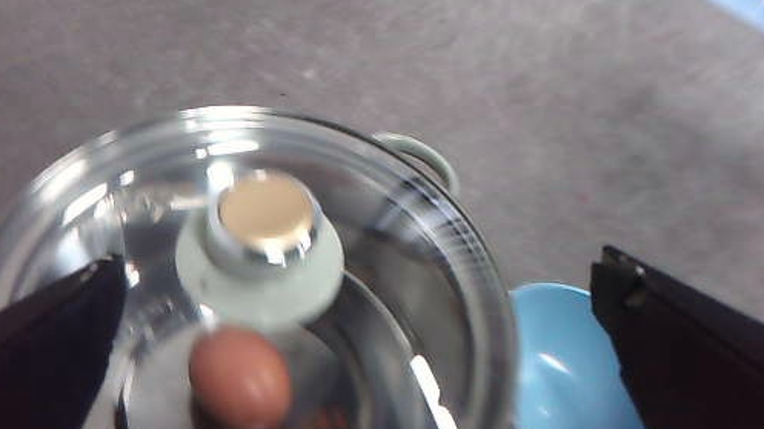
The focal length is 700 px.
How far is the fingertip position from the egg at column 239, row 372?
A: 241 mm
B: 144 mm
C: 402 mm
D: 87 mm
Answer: A
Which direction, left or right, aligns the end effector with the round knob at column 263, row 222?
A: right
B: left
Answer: B
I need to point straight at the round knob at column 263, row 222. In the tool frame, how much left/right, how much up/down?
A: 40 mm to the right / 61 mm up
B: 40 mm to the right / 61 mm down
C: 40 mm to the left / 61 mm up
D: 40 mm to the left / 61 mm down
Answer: D
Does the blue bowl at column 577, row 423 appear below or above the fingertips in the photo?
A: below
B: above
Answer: A
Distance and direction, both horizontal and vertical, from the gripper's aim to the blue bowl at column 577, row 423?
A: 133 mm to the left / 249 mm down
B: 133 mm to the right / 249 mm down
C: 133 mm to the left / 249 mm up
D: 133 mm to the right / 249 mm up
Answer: B
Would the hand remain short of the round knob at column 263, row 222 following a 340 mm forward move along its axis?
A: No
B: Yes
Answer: A
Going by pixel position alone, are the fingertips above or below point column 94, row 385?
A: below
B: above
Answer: B
